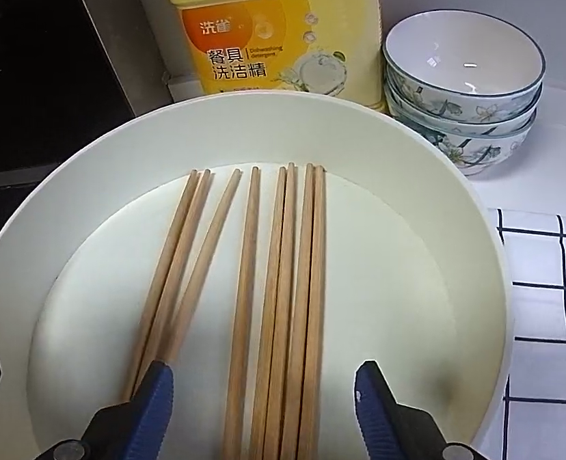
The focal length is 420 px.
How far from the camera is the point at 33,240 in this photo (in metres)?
0.247

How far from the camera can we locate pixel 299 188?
284 mm

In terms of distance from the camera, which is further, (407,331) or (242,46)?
(242,46)

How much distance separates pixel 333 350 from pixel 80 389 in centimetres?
14.8

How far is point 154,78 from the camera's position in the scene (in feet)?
1.207

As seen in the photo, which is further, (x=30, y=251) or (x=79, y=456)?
(x=30, y=251)

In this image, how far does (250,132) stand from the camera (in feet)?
0.946

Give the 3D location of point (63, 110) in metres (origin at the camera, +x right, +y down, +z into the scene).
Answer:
(-0.195, -0.113, 0.334)

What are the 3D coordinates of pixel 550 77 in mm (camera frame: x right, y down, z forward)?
(246, -147, 314)

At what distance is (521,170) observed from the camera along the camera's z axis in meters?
0.308

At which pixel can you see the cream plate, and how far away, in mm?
(453, 234), 209 mm

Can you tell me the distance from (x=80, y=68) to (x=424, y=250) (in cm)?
29.3

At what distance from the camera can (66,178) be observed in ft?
0.853

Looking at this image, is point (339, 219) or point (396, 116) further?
point (396, 116)

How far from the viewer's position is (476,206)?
0.185 metres

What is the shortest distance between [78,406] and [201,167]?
18.7cm

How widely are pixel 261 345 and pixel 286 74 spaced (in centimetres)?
18.1

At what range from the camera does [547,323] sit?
22.1 centimetres

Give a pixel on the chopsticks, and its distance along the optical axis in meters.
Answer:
(279, 350), 0.211 meters
